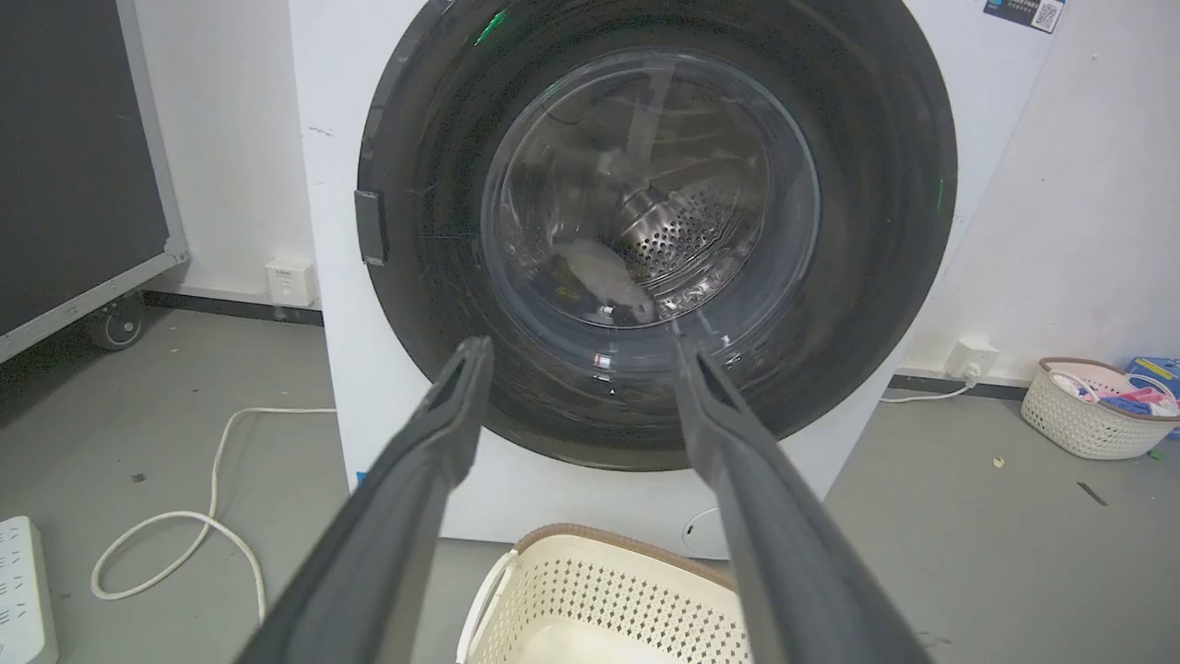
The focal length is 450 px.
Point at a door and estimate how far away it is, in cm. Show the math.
Position in the image: (885, 183)
Opposite edges: (377, 236), (948, 236)
Apparent span = 948 − 377 = 571 px
Real span ≈ 47.2 cm
Depth = focal length × real span ÷ apparent span = 450 × 47.2 ÷ 571 = 37.2 cm
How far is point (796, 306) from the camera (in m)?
0.430
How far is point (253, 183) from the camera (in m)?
0.947
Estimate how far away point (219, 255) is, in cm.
102.4
